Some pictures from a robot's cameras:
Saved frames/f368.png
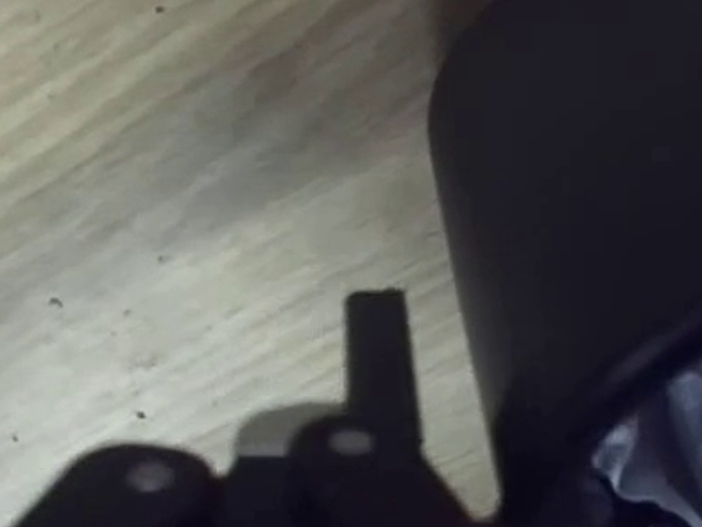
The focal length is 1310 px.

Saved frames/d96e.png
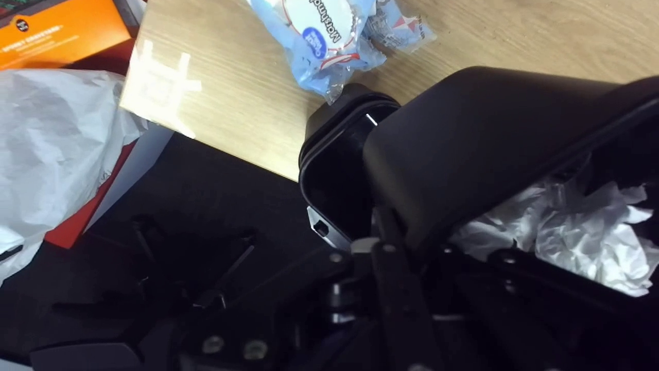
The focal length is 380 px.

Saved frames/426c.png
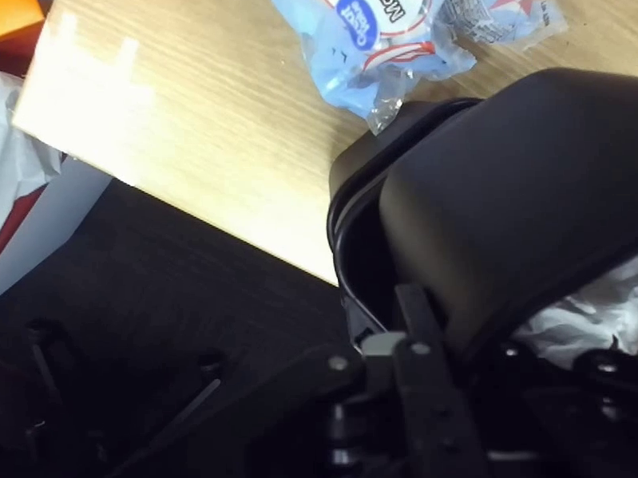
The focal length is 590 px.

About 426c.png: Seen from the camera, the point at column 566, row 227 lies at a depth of 131 millimeters.
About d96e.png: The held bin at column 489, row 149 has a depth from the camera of 139 millimeters.
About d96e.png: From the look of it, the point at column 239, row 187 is 1441 millimeters from the camera.
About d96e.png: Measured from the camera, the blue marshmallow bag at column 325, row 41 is 429 millimeters away.
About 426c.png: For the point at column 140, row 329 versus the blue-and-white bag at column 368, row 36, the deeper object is the point at column 140, row 329.
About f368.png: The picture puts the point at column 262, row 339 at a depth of 304 millimeters.
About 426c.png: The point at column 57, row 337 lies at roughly 1412 millimeters from the camera.
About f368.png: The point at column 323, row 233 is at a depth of 294 millimeters.
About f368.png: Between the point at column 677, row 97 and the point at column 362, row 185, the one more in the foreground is the point at column 677, row 97.
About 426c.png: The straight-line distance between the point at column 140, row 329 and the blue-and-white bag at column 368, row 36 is 1191 millimeters.
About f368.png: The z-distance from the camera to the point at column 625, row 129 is 157 millimeters.
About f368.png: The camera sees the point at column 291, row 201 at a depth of 290 millimeters.
